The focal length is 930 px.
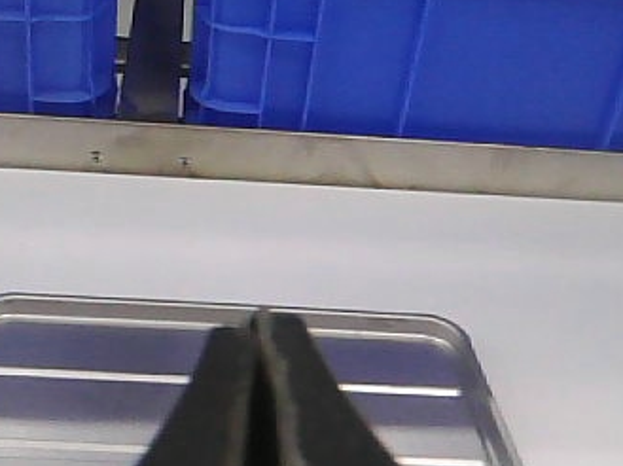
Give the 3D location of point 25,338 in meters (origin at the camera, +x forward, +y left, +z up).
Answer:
(0.433, 0.133, -0.049)

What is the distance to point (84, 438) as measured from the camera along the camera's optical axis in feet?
1.254

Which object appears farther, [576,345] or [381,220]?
[381,220]

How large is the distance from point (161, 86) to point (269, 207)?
0.120m

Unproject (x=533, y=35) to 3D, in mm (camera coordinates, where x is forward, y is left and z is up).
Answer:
(571, -135, 121)

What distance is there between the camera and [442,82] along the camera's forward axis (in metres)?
0.590

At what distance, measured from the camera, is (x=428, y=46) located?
57.2 cm

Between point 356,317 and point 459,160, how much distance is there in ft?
0.595

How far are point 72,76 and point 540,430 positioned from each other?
0.337m

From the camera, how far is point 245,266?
0.515 meters

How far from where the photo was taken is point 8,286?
471mm

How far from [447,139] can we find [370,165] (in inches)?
2.17

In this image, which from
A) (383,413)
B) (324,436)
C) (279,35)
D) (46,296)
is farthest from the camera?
(279,35)

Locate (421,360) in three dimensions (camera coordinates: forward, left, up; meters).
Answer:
(0.456, -0.051, -0.060)

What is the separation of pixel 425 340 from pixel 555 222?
177 mm

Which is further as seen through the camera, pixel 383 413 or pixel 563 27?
pixel 563 27

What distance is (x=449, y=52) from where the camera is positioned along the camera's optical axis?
0.576 m

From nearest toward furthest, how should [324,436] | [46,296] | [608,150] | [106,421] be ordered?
[324,436]
[106,421]
[46,296]
[608,150]

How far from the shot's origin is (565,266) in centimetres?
55.6

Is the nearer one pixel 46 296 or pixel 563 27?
pixel 46 296

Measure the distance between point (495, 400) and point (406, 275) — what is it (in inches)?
4.05

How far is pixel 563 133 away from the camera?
24.47 inches

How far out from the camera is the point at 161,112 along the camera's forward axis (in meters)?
0.594
